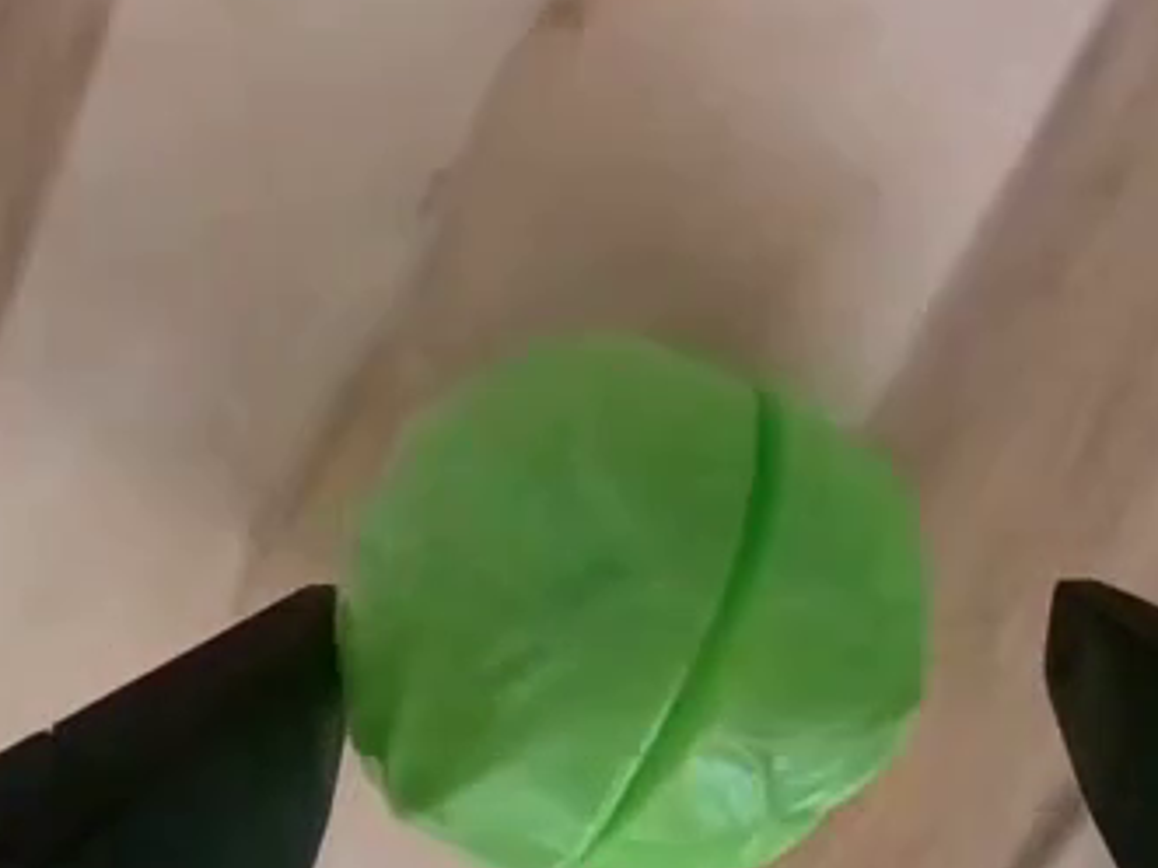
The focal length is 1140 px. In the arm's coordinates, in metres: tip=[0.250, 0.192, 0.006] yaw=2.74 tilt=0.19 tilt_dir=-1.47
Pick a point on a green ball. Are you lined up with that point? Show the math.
Green ball: pixel (638, 610)
Spot straight below the gripper: (715, 627)
Offset right in the picture ≈ -0.007 m
Offset up in the picture ≈ 0.008 m
Picture right, in the arm's axes = (cos(yaw), sin(yaw)) = (cos(2.74), sin(2.74)) = (-0.920, 0.391)
Picture up, in the arm's axes = (-sin(yaw), cos(yaw)) = (-0.391, -0.920)
Move = offset right × picture right + offset up × picture up = -0.007 × (-0.920, 0.391) + 0.008 × (-0.391, -0.920) = (0.003, -0.010) m
New position = tip + move = (0.250, 0.192) + (0.003, -0.010) = (0.253, 0.182) m
Length of the move = √(0.003² + (-0.010)²) = 0.010 m
Lined up (within 0.02 m)? 0.010 < 0.02, so yes
